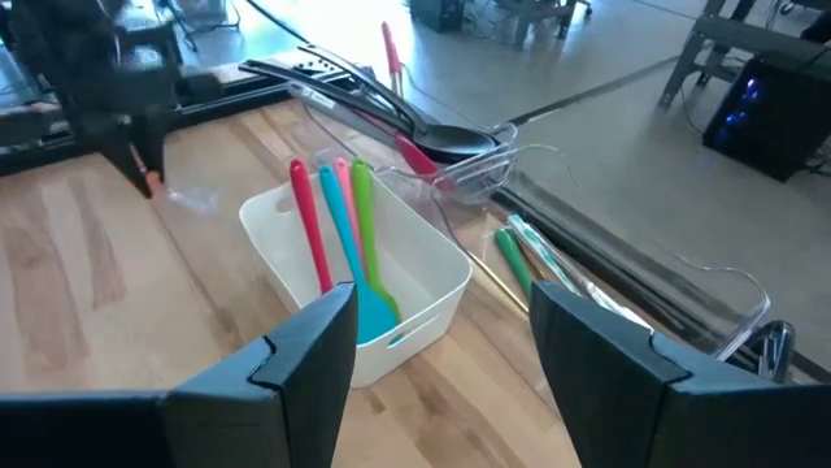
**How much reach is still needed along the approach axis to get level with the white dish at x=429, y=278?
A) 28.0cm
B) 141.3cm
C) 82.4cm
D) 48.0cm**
A) 28.0cm

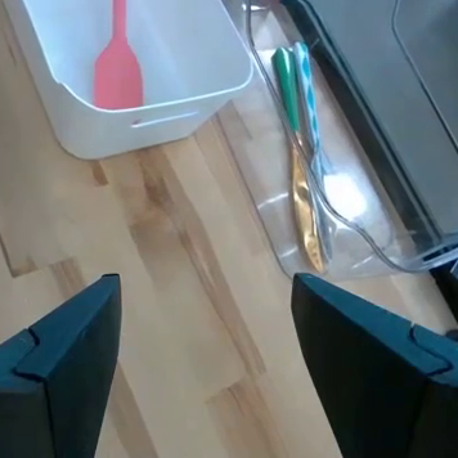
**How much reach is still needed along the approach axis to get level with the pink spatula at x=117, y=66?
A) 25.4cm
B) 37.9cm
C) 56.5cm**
A) 25.4cm

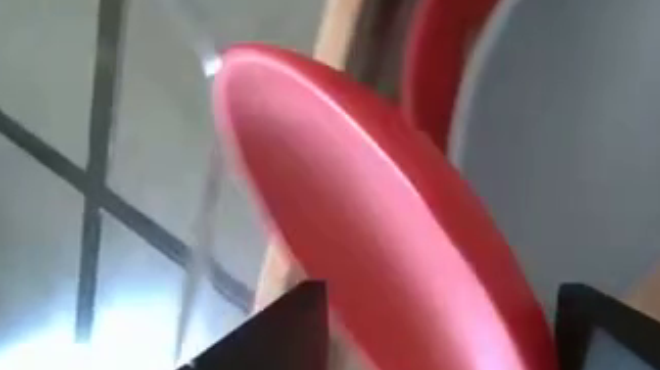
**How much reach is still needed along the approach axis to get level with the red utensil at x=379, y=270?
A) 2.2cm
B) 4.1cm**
A) 2.2cm

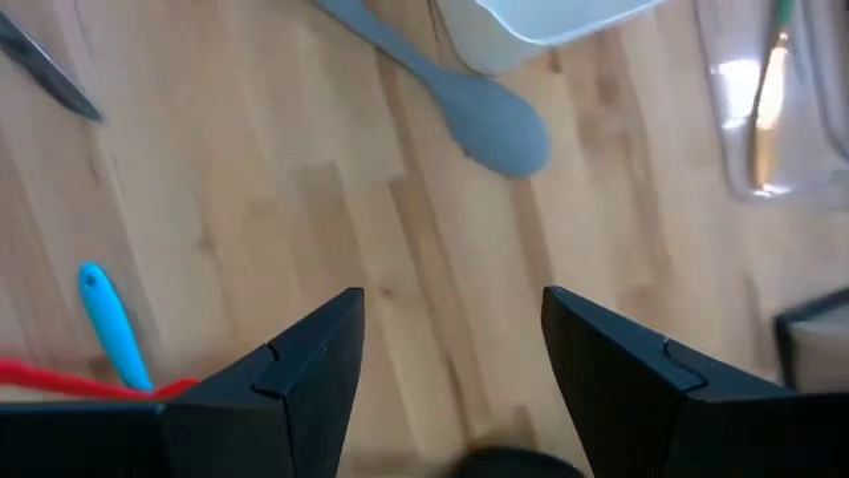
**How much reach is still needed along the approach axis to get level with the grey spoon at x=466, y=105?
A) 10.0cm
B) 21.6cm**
B) 21.6cm

